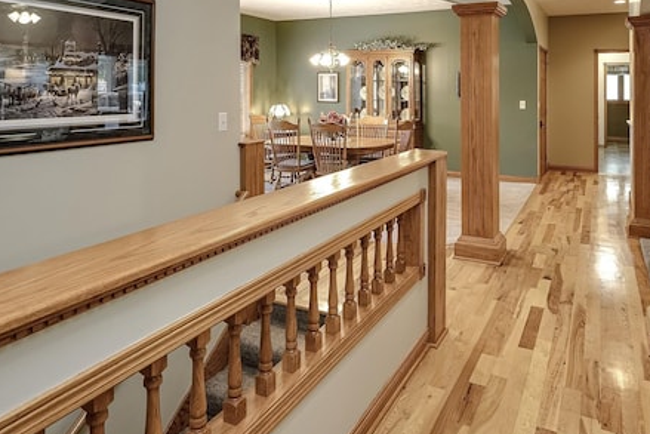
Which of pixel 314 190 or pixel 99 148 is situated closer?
pixel 314 190

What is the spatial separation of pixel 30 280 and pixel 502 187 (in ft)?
24.2

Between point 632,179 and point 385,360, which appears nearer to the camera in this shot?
point 385,360

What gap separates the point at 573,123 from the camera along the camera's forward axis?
27.6 feet

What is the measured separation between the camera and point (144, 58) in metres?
2.57

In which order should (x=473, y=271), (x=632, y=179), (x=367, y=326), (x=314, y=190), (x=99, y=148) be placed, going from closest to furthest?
(x=314, y=190) → (x=367, y=326) → (x=99, y=148) → (x=473, y=271) → (x=632, y=179)

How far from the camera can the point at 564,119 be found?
845cm

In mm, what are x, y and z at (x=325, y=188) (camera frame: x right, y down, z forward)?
(2, -92, 1745)

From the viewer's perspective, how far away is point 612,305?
3.27 meters

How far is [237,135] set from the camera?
10.8 feet

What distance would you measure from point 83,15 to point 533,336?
2641 mm

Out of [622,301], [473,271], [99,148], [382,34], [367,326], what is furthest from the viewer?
[382,34]

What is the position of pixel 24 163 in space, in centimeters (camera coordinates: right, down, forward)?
(-113, -21, 214)

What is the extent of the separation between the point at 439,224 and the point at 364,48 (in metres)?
6.54

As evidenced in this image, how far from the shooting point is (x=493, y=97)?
13.8ft

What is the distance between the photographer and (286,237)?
4.97ft

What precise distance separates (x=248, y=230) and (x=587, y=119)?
330 inches

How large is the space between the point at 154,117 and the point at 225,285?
1.66 m

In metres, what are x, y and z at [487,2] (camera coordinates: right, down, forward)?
(1.25, -1.65, 4.02)

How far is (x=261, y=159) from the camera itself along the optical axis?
11.6 feet

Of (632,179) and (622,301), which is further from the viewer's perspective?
(632,179)

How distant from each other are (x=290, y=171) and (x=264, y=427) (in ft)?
15.9

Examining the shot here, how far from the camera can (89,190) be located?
241 cm
